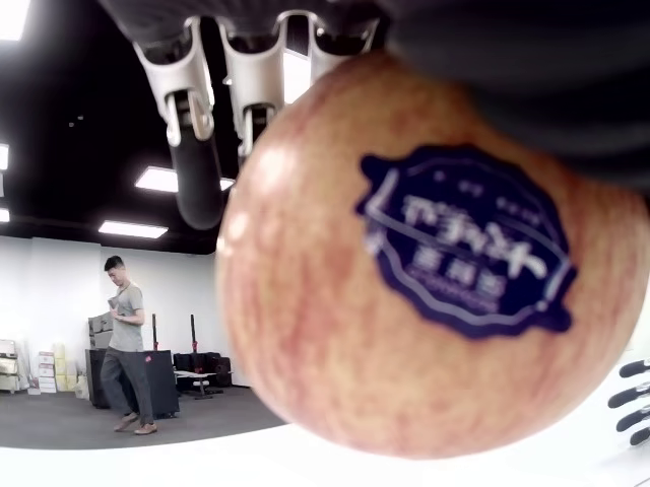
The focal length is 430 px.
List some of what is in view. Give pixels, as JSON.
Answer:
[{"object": "dark blue sticker", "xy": [467, 245]}]

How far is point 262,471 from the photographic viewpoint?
0.423 m

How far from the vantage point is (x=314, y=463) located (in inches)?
17.44

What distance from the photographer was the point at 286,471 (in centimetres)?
42.0

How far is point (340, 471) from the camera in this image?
407 mm

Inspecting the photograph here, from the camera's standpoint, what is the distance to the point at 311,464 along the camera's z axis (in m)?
0.439
